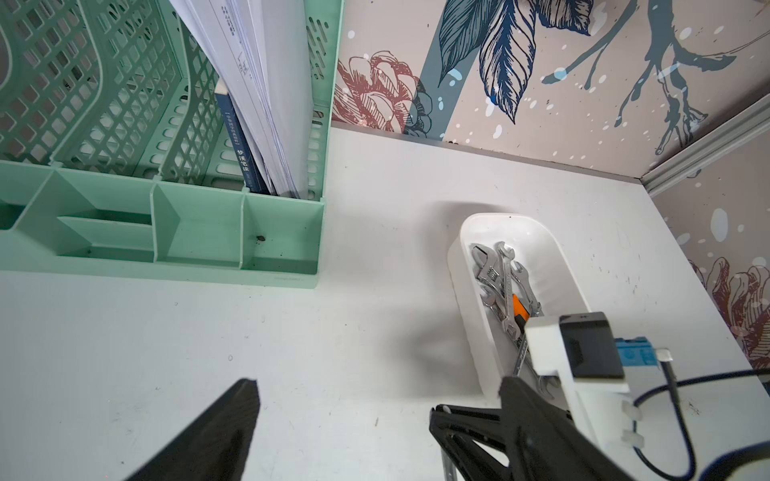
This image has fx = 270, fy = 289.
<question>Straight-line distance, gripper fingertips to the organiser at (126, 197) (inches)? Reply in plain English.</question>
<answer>Around 13.2 in to the organiser at (126, 197).</answer>
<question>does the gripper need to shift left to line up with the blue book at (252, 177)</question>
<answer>yes</answer>
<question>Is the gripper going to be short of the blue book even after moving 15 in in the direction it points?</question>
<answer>no</answer>
